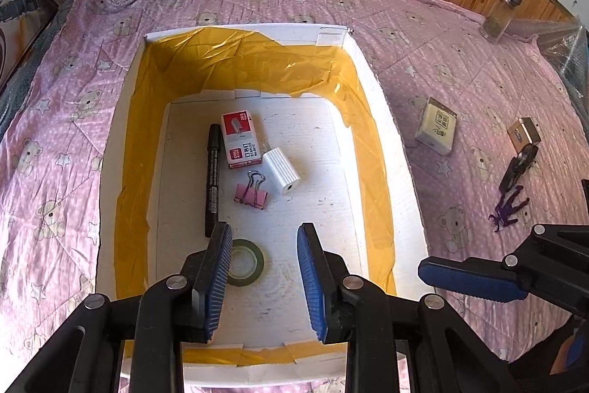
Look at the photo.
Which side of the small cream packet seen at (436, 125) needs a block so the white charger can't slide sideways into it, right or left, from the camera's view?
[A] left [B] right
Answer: A
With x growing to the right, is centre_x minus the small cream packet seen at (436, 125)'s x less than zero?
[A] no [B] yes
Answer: B
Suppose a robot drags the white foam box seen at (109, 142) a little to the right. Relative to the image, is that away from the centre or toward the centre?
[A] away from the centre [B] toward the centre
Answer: B
